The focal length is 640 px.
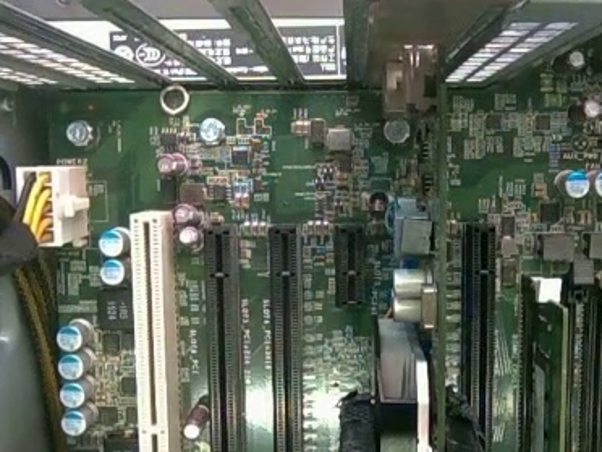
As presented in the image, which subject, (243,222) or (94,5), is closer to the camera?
(94,5)

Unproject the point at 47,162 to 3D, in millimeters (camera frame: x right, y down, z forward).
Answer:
(-81, -20, 214)

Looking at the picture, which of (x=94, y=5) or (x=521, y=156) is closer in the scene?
(x=94, y=5)

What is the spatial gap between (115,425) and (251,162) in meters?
0.097

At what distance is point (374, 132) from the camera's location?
20.1 cm

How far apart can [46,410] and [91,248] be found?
0.056 meters

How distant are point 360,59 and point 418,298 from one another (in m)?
0.059

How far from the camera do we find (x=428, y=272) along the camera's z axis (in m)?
0.144

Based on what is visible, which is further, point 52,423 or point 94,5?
point 52,423

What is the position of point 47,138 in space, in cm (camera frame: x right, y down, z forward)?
(-7.9, -2.8, 20.9)

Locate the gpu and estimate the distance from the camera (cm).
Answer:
(402, 447), 13.0 cm

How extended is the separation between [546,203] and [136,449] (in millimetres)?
155

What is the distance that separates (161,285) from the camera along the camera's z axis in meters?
0.199

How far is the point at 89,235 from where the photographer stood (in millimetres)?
210

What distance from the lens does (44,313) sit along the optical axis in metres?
0.210

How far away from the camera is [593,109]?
188 mm

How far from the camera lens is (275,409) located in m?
0.211

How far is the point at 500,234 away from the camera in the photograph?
7.89 inches

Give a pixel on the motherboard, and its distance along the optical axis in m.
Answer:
[254,179], 0.205 m
